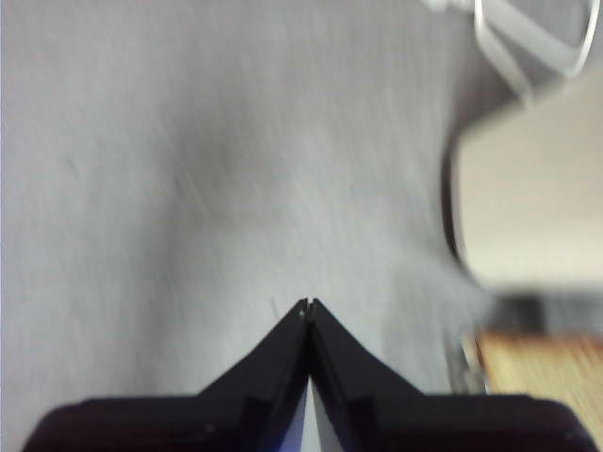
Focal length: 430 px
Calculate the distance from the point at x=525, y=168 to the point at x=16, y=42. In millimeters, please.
The direct distance between the point at x=525, y=168 and the point at x=16, y=42 works out to 375 mm.
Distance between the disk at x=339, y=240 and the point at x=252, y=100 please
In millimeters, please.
I can't see the disk here.
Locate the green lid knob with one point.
I don't see the green lid knob anywhere in the frame.
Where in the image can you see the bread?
x=546, y=378
